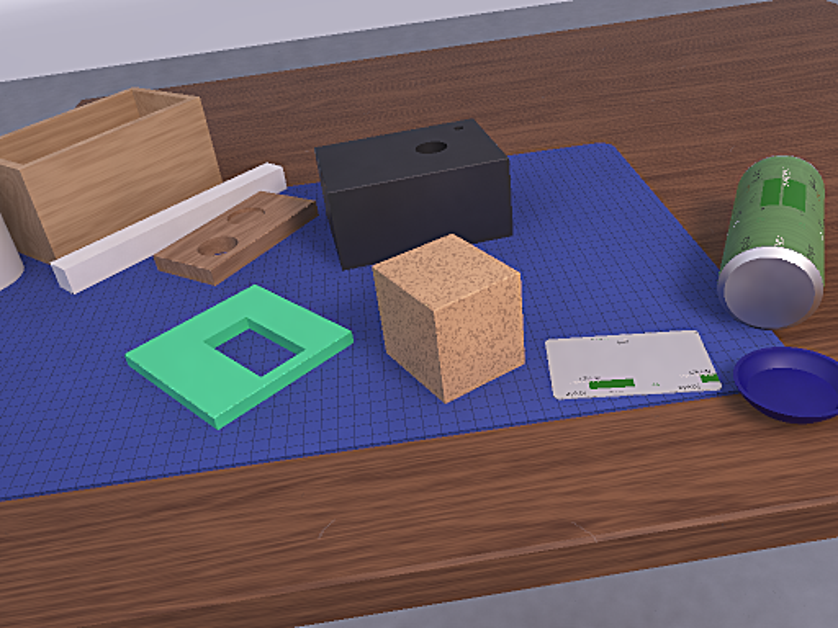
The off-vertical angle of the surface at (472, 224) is 0 degrees.
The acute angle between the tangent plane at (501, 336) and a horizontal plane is 90 degrees.
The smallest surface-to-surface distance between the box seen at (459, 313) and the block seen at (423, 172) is 9.2 centimetres.
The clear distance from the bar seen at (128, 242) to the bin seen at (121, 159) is 2.8 centimetres.
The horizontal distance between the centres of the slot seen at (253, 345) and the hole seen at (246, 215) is 18.2 centimetres.
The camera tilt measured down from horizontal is 33 degrees.
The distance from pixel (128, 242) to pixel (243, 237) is 8.8 centimetres.
